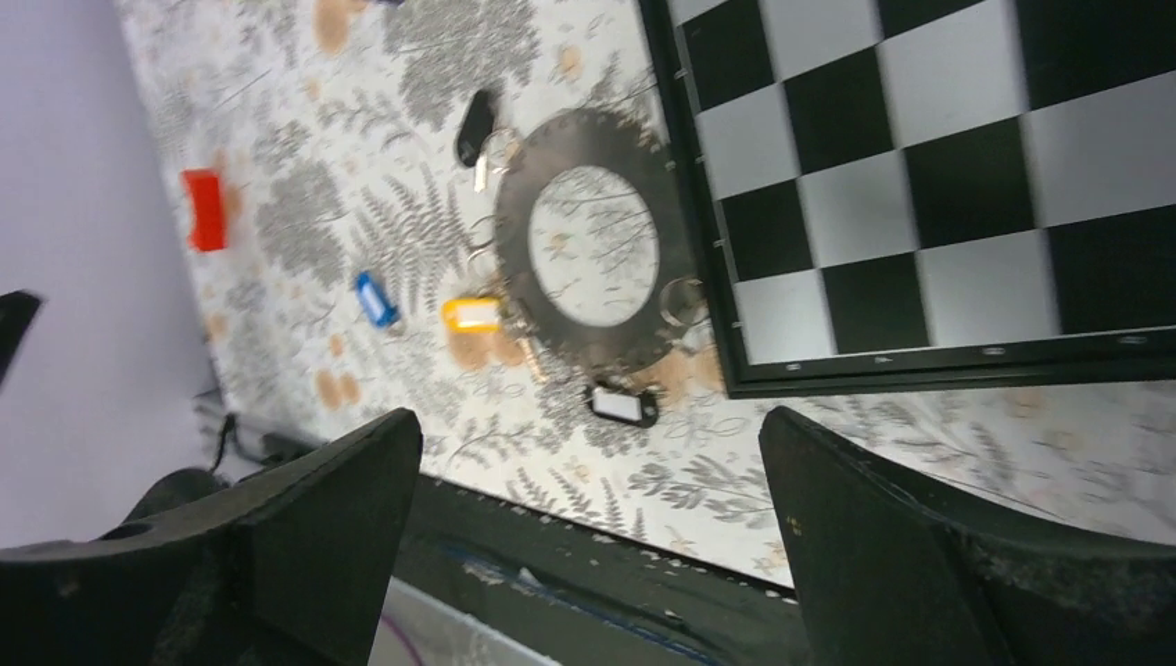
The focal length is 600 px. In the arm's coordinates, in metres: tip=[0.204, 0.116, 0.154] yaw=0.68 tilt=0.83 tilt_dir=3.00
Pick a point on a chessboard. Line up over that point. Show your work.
Chessboard: at (924, 142)
Going straight down, the gripper lands at: (778, 308)
Gap right in the picture ≈ 0.046 m
Gap up in the picture ≈ 0.065 m
Picture right, in the arm's axes = (cos(yaw), sin(yaw)) = (cos(0.68), sin(0.68)) = (0.778, 0.629)
Picture up, in the arm's axes = (-sin(yaw), cos(yaw)) = (-0.629, 0.778)
Move = gap right × picture right + gap up × picture up = 0.046 × (0.778, 0.629) + 0.065 × (-0.629, 0.778) = (-0.005, 0.080) m
New position = tip + move = (0.204, 0.116) + (-0.005, 0.080) = (0.199, 0.196) m
Length of the move = √((-0.005)² + 0.080²) = 0.080 m
Lined up already (within 0.02 m)? 0.080 ≥ 0.02, so no
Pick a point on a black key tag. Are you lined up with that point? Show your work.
Black key tag: at (626, 408)
Going straight down, the gripper lands at: (778, 308)
Gap right in the picture ≈ -0.086 m
Gap up in the picture ≈ -0.073 m
Picture right, in the arm's axes = (cos(yaw), sin(yaw)) = (cos(0.68), sin(0.68)) = (0.778, 0.629)
Picture up, in the arm's axes = (-sin(yaw), cos(yaw)) = (-0.629, 0.778)
Move = gap right × picture right + gap up × picture up = -0.086 × (0.778, 0.629) + (-0.073) × (-0.629, 0.778) = (-0.021, -0.111) m
New position = tip + move = (0.204, 0.116) + (-0.021, -0.111) = (0.183, 0.005) m
Length of the move = √((-0.021)² + (-0.111)²) = 0.113 m
Lined up (within 0.02 m)? 0.113 ≥ 0.02, so no
